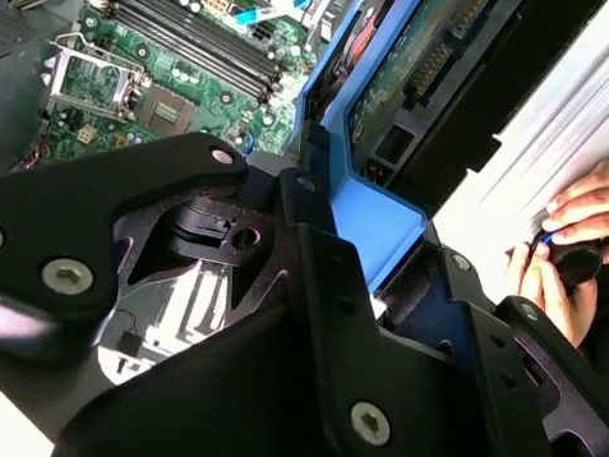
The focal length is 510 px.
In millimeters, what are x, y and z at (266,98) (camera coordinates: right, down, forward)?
(-31, -107, 413)

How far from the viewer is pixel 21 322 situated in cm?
6.4

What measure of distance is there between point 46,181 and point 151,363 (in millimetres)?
327

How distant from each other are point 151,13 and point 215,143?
32.2 cm

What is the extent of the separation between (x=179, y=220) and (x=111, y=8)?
34.3 centimetres

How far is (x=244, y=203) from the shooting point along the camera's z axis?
113mm

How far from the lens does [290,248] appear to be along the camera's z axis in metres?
0.096

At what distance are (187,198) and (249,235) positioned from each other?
2.2 centimetres

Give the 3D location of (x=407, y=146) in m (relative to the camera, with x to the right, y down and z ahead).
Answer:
(0.027, -0.022, 0.133)

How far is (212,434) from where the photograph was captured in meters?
0.063

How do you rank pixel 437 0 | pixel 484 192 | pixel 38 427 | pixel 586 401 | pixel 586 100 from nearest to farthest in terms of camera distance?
pixel 38 427 < pixel 586 401 < pixel 437 0 < pixel 586 100 < pixel 484 192

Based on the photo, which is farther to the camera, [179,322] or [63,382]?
[179,322]

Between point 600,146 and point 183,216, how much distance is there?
46.0 cm

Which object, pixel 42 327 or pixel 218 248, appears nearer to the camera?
pixel 42 327

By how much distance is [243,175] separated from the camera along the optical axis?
114 millimetres

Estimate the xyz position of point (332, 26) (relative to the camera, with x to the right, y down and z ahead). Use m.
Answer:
(0.022, -0.159, 0.391)

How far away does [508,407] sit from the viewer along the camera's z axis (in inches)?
3.24

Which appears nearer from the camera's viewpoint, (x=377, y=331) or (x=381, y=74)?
(x=377, y=331)

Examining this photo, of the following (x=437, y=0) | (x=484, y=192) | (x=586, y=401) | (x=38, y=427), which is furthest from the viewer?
(x=484, y=192)

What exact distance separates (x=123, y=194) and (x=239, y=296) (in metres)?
0.036

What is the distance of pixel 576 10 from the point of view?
108 millimetres

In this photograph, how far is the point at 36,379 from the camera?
6.7cm

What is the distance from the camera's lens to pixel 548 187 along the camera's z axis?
0.475 m
